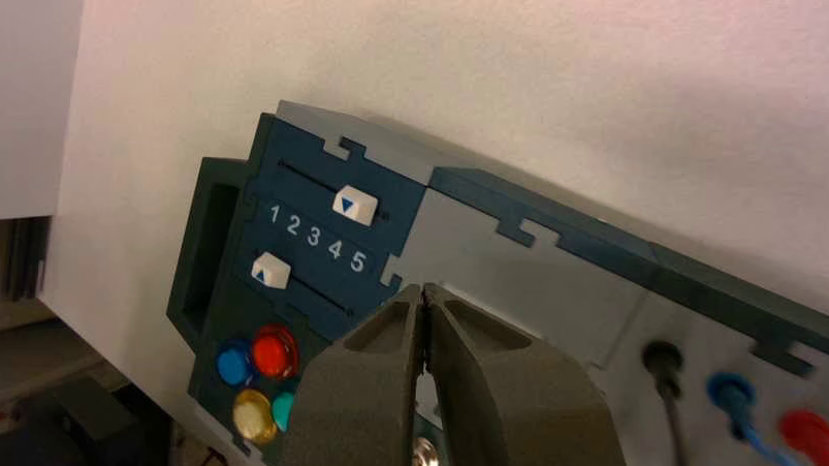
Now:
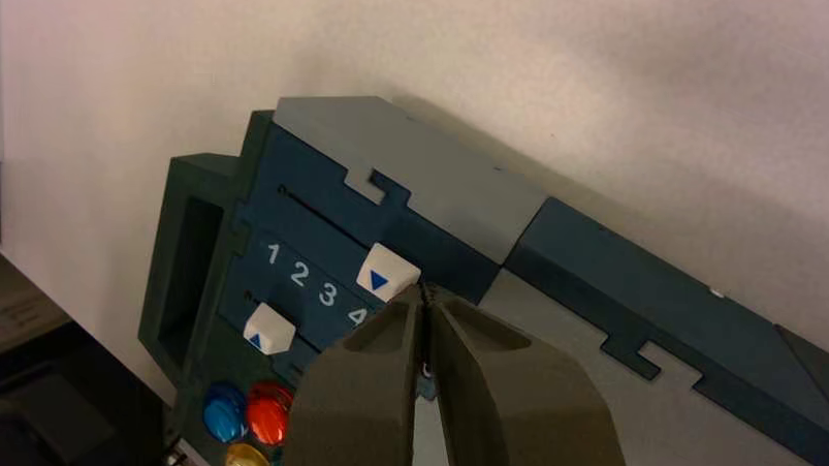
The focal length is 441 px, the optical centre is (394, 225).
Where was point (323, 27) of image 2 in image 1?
[315, 75]
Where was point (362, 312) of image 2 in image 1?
[338, 244]
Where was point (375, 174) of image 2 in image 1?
[343, 139]
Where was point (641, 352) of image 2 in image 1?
[521, 227]
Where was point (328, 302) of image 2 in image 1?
[314, 242]
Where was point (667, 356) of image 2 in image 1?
[536, 226]
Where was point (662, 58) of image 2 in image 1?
[544, 66]
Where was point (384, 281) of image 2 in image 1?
[351, 203]
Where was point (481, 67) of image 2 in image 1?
[426, 89]
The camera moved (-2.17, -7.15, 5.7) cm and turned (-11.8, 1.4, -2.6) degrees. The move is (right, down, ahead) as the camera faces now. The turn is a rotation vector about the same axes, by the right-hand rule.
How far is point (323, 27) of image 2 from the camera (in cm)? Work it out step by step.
In image 1: (315, 75)
Lens distortion: small
Corrected for the turn = (315, 75) rotated by (11.8, -1.4, 2.6) degrees = (305, -41)
Parallax in y = -41 − 27 = -68 px
Pixels from centre = -41 − 225 = -266 px
Depth = (focal length × move down − pixels from centre × move ahead) ÷ parallax = (441 × (-7.15) − (-266) × 5.7) ÷ (-68) = (-3153.15 − (-1516.2)) ÷ (-68) = -1636.95 ÷ (-68) = 24.1 cm
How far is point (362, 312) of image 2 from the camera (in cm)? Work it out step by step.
In image 1: (338, 244)
Lens distortion: small
Corrected for the turn = (338, 244) rotated by (11.8, -1.4, 2.6) degrees = (327, 150)
Parallax in y = 150 − 312 = -162 px
Pixels from centre = 150 − 225 = -75 px
Depth = (focal length × move down − pixels from centre × move ahead) ÷ parallax = (441 × (-7.15) − (-75) × 5.7) ÷ (-162) = (-3153.15 − (-427.5)) ÷ (-162) = -2725.65 ÷ (-162) = 16.8 cm
